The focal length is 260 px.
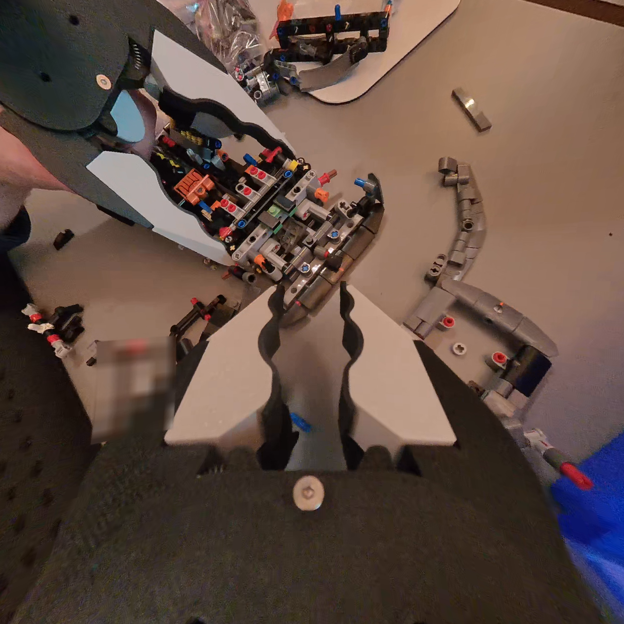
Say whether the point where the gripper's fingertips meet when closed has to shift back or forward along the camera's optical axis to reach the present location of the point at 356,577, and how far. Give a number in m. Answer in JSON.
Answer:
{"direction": "back", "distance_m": 0.113}

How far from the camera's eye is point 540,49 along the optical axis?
21.1 cm

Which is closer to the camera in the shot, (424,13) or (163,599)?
(163,599)

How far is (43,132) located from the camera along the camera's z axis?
0.418 ft

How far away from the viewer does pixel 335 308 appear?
187mm

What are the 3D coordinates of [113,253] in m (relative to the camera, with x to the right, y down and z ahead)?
(-0.186, -0.055, 0.246)

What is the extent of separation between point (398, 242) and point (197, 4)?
297mm

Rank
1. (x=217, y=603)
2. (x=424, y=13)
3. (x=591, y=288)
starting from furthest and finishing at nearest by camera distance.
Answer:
1. (x=424, y=13)
2. (x=591, y=288)
3. (x=217, y=603)

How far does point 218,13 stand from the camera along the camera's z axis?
256 millimetres

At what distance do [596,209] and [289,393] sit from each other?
0.23 m

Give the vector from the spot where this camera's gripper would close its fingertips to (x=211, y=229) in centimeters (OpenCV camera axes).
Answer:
(-7.8, -4.9, 5.0)

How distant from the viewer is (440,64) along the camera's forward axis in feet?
0.75

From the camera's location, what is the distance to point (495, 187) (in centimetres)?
18.7

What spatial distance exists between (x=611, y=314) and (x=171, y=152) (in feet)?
1.05

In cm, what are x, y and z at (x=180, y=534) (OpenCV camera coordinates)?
(-2.2, 3.7, 4.4)

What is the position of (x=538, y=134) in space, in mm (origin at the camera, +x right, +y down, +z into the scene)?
(165, -129, 191)

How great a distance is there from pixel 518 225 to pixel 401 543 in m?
0.20

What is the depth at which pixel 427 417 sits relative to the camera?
6.8cm

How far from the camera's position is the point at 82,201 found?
0.904 ft

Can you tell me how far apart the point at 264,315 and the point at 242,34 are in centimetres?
30.9

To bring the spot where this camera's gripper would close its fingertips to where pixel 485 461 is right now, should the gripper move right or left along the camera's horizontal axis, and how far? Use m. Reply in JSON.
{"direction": "right", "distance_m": 0.038}

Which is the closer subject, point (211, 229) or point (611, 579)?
point (611, 579)

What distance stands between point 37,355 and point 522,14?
50.0 centimetres

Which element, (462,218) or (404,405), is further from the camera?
(462,218)

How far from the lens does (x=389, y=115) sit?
0.22 m

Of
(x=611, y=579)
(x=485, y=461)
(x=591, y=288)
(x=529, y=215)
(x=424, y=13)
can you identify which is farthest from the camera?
(x=424, y=13)

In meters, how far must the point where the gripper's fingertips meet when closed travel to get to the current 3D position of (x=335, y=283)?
0.04
